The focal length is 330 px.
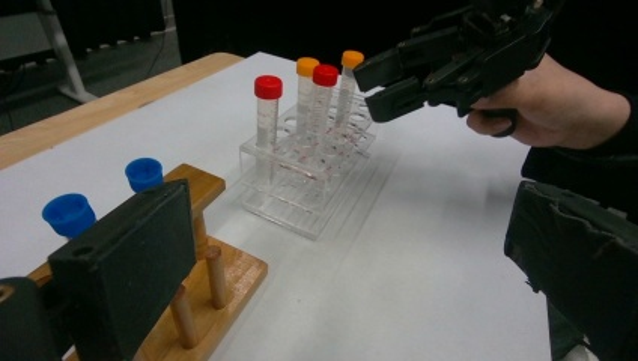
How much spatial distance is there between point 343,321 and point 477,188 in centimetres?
23.5

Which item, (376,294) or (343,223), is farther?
(343,223)

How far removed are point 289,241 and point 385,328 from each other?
4.18 inches

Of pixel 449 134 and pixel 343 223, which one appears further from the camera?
pixel 449 134

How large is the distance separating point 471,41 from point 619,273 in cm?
23.2

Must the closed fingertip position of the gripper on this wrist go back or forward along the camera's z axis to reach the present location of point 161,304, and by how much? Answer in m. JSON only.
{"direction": "back", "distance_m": 0.039}

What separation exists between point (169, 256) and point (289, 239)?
218 mm

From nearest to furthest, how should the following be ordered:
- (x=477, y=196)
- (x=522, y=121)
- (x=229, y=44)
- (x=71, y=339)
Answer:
(x=71, y=339) < (x=522, y=121) < (x=477, y=196) < (x=229, y=44)

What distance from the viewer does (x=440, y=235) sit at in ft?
1.029

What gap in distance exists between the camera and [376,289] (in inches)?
10.30

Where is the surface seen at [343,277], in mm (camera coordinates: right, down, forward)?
(20, 79, 267)

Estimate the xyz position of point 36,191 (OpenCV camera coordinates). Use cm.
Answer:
(-26.2, 1.0, 30.1)

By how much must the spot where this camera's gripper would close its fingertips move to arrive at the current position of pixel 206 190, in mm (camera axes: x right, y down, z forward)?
(-80, -2, 93)

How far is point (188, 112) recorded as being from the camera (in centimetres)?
43.9

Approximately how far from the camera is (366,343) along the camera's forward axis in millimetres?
227

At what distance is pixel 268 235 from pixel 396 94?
161 mm

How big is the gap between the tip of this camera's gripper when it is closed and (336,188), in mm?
233

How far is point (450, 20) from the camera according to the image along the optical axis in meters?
0.265

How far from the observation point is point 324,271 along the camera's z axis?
0.270 meters

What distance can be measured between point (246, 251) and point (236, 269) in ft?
0.105

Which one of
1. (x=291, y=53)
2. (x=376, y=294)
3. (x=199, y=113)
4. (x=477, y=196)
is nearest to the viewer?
(x=376, y=294)

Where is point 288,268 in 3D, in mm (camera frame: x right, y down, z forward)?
(-25, 72, 268)

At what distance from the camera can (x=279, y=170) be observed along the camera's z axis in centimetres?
28.2

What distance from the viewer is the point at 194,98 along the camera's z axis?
47.0 cm

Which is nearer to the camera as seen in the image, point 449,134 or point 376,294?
point 376,294

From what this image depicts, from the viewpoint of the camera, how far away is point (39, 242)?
260 millimetres

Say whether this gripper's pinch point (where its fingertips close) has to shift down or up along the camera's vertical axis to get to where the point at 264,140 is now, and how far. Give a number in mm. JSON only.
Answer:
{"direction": "up", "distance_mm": 41}
